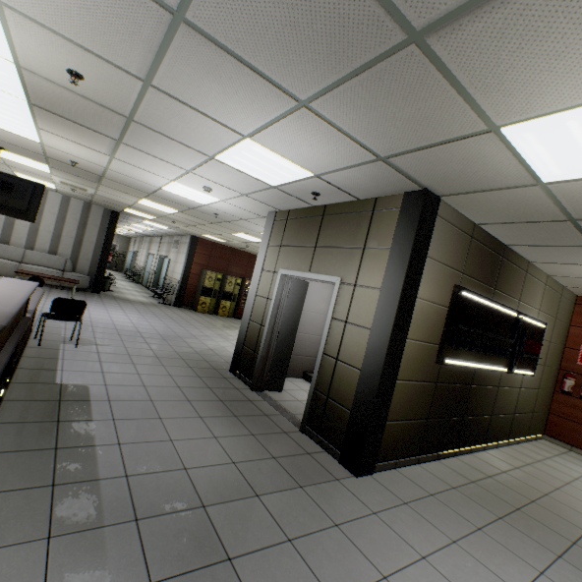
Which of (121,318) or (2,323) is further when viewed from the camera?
(121,318)

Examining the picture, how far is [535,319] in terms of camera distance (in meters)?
5.83

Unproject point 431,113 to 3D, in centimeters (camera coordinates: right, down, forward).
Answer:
(100, -127, 227)

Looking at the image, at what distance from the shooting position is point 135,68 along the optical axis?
101 inches

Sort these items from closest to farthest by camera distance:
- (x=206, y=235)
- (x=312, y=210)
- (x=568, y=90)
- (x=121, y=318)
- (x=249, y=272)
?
(x=568, y=90)
(x=312, y=210)
(x=121, y=318)
(x=206, y=235)
(x=249, y=272)

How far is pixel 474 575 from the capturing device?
8.17 ft

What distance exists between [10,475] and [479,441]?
6104 millimetres

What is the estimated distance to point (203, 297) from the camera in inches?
546

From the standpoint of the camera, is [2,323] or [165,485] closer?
[2,323]

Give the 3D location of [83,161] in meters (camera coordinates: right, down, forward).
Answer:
(-3.96, -2.45, 5.90)

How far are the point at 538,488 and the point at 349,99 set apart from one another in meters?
5.54

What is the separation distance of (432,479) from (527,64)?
4182 mm

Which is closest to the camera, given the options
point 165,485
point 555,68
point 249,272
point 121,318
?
point 555,68

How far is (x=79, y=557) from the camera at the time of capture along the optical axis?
1817mm

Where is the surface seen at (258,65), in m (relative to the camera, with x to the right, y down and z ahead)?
(-0.23, -1.57, 2.19)

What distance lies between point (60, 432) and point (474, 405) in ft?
18.0

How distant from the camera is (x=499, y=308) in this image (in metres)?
4.88

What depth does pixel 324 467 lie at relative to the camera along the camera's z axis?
3534 millimetres

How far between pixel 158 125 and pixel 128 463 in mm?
3486

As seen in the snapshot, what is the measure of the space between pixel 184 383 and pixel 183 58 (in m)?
4.26

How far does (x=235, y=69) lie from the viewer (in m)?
2.29

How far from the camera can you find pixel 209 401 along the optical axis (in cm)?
454

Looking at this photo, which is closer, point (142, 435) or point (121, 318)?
point (142, 435)
